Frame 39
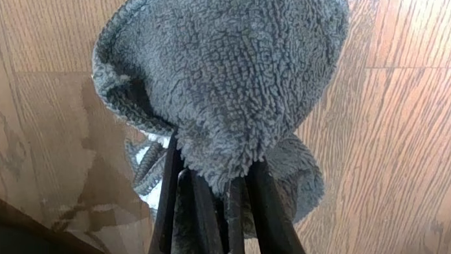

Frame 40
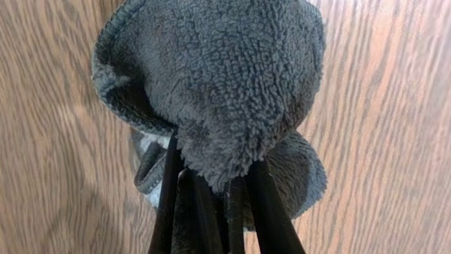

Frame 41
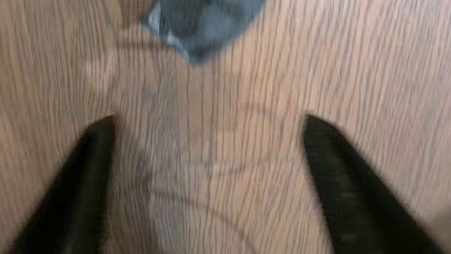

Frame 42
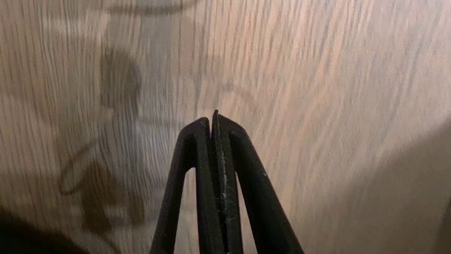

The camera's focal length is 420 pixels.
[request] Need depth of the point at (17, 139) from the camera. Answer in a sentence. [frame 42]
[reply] From where the picture was taken, the point at (17, 139) is about 17.6 inches away.
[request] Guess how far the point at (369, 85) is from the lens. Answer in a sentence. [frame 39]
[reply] The range from the camera to the point at (369, 85) is 19.1 inches.
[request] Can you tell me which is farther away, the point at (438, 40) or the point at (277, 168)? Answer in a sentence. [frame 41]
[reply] As for the point at (438, 40) and the point at (277, 168), the farther away is the point at (277, 168).
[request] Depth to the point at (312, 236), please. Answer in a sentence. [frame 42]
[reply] The depth of the point at (312, 236) is 22.2 inches.
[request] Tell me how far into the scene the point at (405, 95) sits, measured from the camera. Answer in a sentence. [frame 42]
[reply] The camera is separated from the point at (405, 95) by 17.9 inches.
